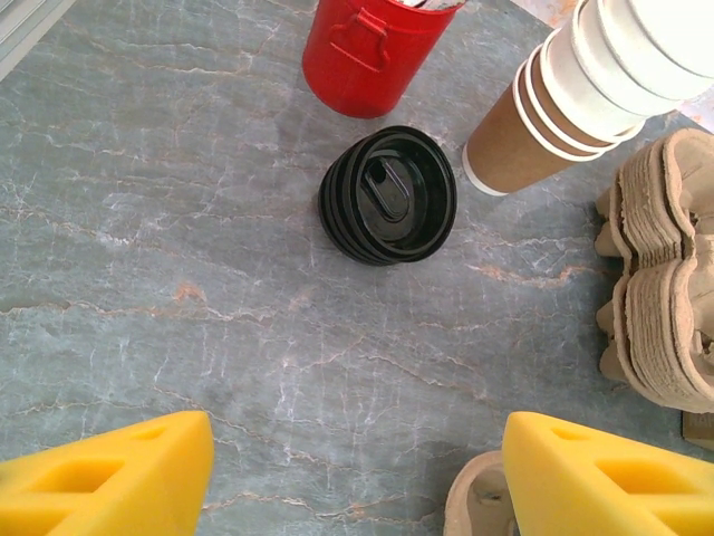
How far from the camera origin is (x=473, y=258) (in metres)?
0.366

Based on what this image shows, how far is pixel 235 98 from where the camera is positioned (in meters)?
0.339

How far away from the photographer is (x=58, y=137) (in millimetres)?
291

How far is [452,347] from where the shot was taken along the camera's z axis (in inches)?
13.30

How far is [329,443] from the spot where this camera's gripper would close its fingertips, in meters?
0.214

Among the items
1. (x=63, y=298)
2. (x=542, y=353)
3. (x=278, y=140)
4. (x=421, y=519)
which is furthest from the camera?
(x=542, y=353)

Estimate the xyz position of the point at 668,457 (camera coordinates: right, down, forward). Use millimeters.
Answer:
(51, 30, 69)

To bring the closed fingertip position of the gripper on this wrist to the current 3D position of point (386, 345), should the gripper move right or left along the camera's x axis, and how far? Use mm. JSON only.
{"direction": "right", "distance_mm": 24}

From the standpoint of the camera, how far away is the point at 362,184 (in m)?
0.291

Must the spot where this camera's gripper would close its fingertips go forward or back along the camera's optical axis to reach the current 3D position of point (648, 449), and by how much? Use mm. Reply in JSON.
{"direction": "back", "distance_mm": 22}

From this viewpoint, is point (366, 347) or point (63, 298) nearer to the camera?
point (63, 298)

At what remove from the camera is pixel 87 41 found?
0.315 m

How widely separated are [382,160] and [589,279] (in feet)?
0.775

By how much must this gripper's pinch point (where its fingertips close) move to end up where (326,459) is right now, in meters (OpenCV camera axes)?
(-0.018, 0.090, 0.194)

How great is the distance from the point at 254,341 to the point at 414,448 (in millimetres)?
135

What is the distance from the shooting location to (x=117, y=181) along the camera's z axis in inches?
11.60

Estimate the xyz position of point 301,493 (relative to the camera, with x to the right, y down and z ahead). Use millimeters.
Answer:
(-32, 142, 278)

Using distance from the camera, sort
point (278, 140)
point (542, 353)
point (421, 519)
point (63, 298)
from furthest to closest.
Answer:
1. point (542, 353)
2. point (278, 140)
3. point (421, 519)
4. point (63, 298)

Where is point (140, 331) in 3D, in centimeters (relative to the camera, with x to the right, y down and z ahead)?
(-13.3, 3.9, 27.5)

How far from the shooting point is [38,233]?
0.272 metres

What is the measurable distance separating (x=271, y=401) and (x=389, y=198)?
15.8 centimetres

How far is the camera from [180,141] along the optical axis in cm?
31.6

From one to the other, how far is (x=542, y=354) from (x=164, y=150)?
1.095 feet

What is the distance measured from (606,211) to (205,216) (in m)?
0.357

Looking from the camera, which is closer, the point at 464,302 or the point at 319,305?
the point at 319,305

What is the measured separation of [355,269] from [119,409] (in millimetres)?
178

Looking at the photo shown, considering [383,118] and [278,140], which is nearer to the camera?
[278,140]
